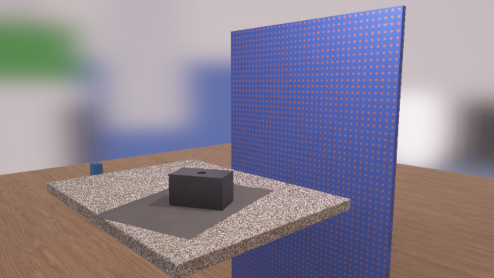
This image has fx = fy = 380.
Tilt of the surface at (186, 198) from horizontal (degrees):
90
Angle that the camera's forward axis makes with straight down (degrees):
82
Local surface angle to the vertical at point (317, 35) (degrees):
0
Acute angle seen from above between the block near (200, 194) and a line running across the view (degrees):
16
